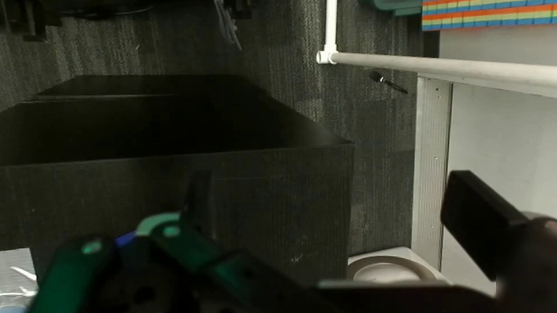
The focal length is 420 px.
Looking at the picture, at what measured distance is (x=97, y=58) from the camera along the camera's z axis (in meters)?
1.601

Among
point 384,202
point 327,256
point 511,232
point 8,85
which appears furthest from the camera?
point 384,202

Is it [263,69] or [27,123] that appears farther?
[263,69]

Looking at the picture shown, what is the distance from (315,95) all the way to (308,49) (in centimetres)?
19.7

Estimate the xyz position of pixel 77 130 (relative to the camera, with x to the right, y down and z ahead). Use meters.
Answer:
(-0.282, -0.036, 0.578)

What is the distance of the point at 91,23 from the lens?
5.146 feet

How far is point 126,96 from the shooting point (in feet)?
2.839

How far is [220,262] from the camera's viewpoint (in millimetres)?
91

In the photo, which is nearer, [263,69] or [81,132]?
[81,132]

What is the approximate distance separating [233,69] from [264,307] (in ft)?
5.601

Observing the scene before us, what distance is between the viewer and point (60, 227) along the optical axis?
46.0 centimetres

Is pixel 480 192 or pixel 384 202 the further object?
pixel 384 202

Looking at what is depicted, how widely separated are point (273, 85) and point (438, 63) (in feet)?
2.764

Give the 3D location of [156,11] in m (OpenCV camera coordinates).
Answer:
(-0.468, -0.557, 1.611)

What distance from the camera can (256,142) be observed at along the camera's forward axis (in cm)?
52.2

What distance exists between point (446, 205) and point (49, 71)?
1728 millimetres

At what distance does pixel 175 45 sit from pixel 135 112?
103.4 cm

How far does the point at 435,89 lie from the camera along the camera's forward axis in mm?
2075

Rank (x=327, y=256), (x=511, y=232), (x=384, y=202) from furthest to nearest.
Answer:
(x=384, y=202), (x=327, y=256), (x=511, y=232)

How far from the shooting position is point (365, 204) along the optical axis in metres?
2.052

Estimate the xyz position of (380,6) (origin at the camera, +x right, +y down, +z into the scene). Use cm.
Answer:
(40.0, -58.9, 168.4)

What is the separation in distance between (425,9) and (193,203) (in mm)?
1666

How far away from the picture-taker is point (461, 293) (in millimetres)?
95
